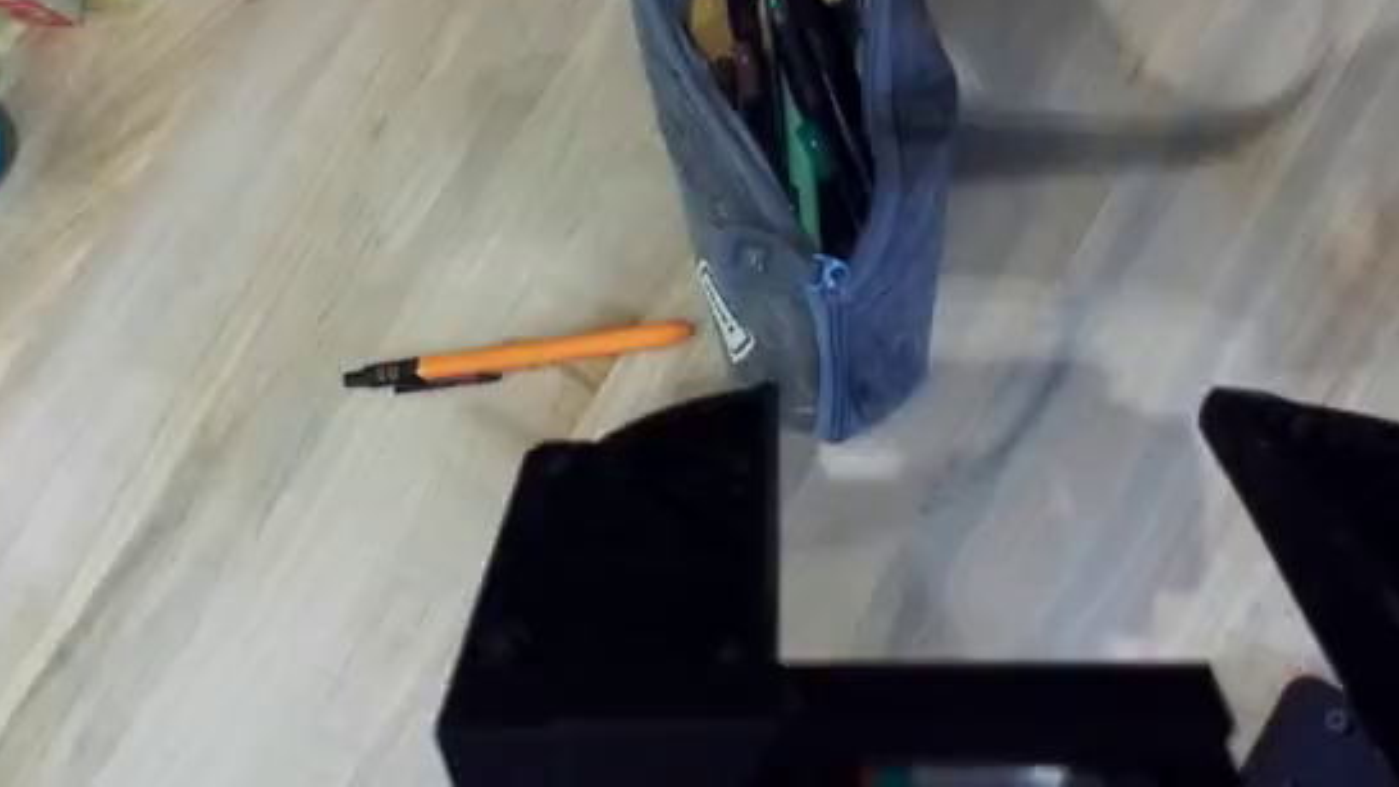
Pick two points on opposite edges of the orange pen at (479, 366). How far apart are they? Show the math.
Actual size ≈ 14.5 cm
Endpoints: (347, 386), (692, 334)
Size in the image = √((692 − 347)² + (386 − 334)²) = 349 px
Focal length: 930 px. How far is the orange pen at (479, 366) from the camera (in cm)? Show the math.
Depth = focal length × actual size / size in the image = 930 × 14.5 / 349 = 38.6 cm
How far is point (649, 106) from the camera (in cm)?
40.0
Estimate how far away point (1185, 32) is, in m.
0.39
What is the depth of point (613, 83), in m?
0.40
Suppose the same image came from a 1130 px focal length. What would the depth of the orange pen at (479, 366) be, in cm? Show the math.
Depth = focal length × actual size / size in the image = 1130 × 14.5 / 349 = 46.9 cm
